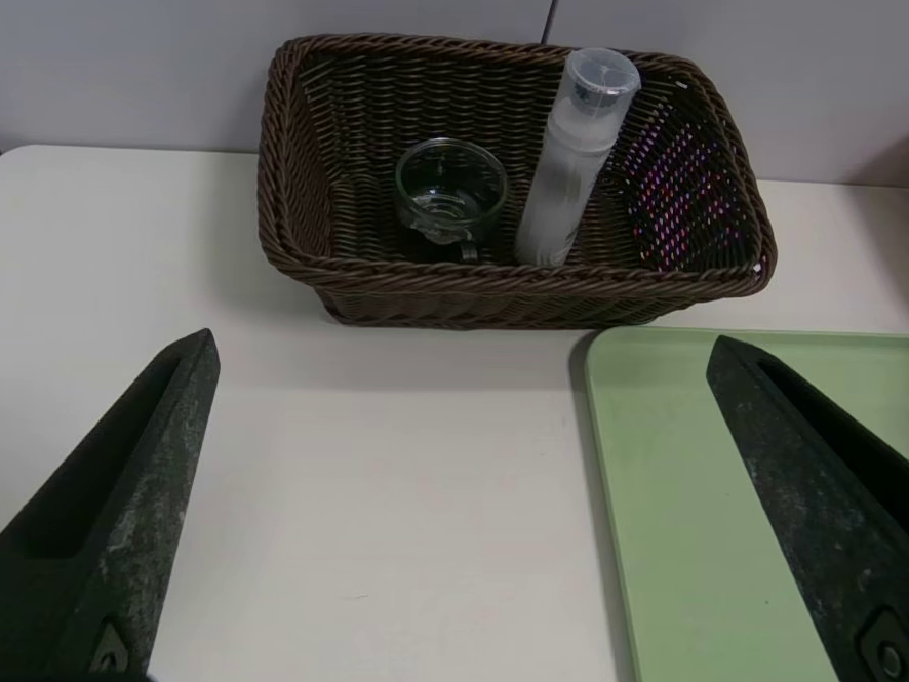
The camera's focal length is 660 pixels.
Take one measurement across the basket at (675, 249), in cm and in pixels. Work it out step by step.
True size ≈ 29.9 cm
Opposite edges: (257, 175), (759, 195)
Size in pixels = √((759 - 257)² + (195 - 175)²) = 502 px
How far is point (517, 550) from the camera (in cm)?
38.0
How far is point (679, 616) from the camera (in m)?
0.37
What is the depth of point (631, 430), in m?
0.42
